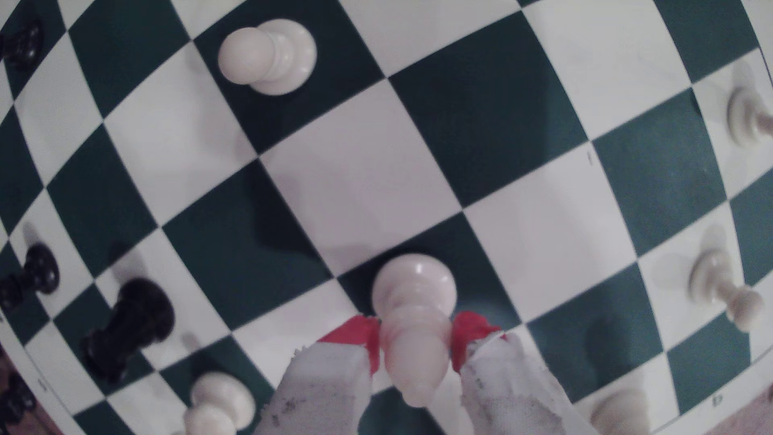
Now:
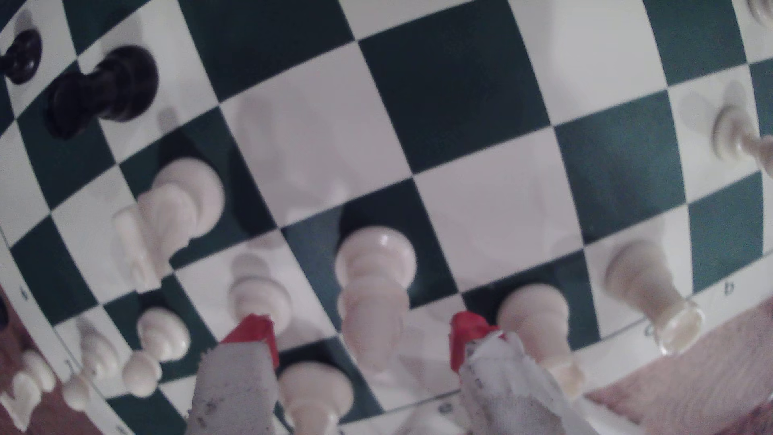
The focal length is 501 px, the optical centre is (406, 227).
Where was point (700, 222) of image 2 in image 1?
[679, 361]
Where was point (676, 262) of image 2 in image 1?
[658, 397]
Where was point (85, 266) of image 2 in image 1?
out of view
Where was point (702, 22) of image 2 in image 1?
[676, 177]
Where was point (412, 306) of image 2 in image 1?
out of view
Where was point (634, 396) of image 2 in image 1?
out of view
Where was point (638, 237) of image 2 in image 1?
[617, 389]
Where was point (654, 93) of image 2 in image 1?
[623, 269]
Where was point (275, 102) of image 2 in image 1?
[276, 332]
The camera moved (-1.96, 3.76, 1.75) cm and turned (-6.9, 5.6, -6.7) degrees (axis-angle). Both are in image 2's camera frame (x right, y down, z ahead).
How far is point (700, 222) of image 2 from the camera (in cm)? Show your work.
Match in image 1: (679, 361)
Lens distortion: too large to triangulate
Depth ≈ 12.8 cm
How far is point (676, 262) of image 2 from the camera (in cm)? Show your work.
Match in image 1: (658, 397)
Lens distortion: too large to triangulate
Depth ≈ 13.4 cm
